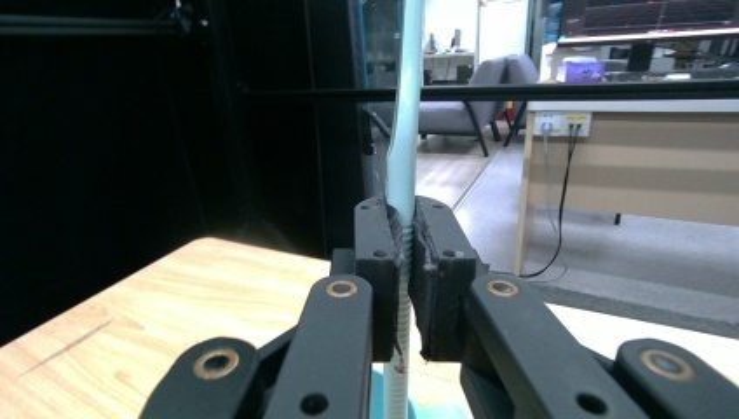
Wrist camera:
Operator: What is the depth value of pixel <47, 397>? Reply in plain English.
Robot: Pixel <47, 397> is at a depth of 0.34 m.
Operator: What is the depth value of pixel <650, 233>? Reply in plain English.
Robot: Pixel <650, 233> is at a depth of 1.81 m.
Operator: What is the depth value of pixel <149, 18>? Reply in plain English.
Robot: Pixel <149, 18> is at a depth of 1.15 m.
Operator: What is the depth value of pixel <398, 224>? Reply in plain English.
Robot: Pixel <398, 224> is at a depth of 0.09 m.
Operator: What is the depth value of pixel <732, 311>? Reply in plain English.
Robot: Pixel <732, 311> is at a depth of 1.29 m.
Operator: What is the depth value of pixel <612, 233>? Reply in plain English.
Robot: Pixel <612, 233> is at a depth of 1.84 m.
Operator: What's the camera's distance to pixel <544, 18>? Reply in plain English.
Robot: The distance between the lens and pixel <544, 18> is 3.77 m.
